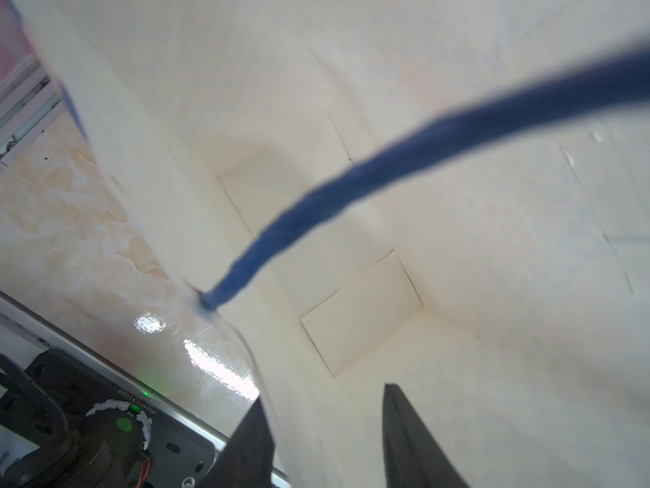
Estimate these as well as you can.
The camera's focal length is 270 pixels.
- Give me the range from the camera to the spot at [24, 383].
- 259 mm
- How far is the spot at [23, 395] located from the spot at [55, 253]?
- 124 mm
- What's the distance from my viewpoint to the spot at [21, 163]?
- 275 mm
